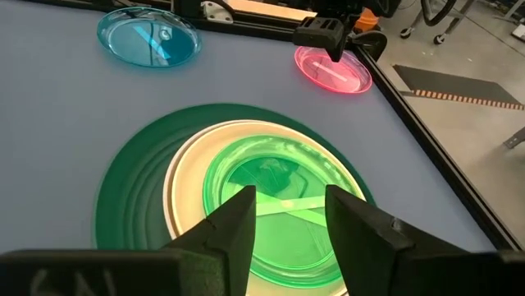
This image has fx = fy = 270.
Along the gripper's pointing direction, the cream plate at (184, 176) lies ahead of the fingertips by 10.9 cm.
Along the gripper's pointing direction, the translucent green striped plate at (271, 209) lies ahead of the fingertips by 11.3 cm.
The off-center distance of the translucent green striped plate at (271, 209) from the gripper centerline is 0.4 cm left.
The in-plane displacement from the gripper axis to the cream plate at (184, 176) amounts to 7.8 cm left and 4.5 cm down.
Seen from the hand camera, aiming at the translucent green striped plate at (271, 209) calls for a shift down.
